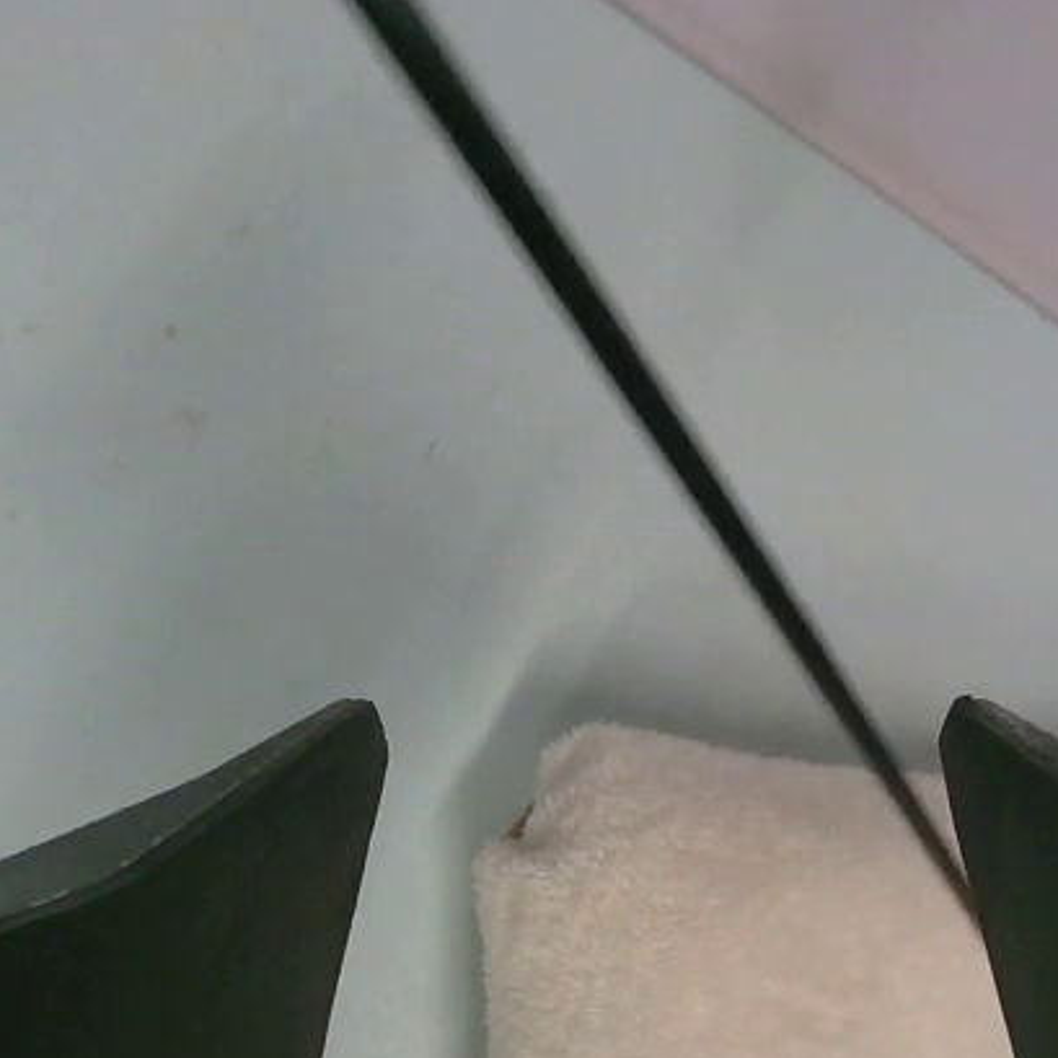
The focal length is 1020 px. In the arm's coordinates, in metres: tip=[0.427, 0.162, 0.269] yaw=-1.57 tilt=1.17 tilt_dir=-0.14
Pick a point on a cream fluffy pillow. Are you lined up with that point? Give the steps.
Cream fluffy pillow: at (710, 1012)
Going straight down, the gripper lands at: (459, 813)
Offset right in the image: about 0.058 m
Offset up in the image: about -0.060 m
Image right, in the arm's axes = (cos(yaw), sin(yaw)) = (cos(-1.57), sin(-1.57)) = (0.001, -1.000)
Image up, in the arm's axes = (-sin(yaw), cos(yaw)) = (1.000, 0.001)
Move = offset right * image right + offset up * image up = 0.058 * (0.001, -1.000) + (-0.060) * (1.000, 0.001) = (-0.060, -0.058) m
Goal = tip + move = (0.427, 0.162) + (-0.060, -0.058) = (0.367, 0.104) m
Length of the move = sqrt((-0.060)^2 + (-0.058)^2) = 0.083 m
Lined up (within 0.02 m)? 0.083 >= 0.02, so no
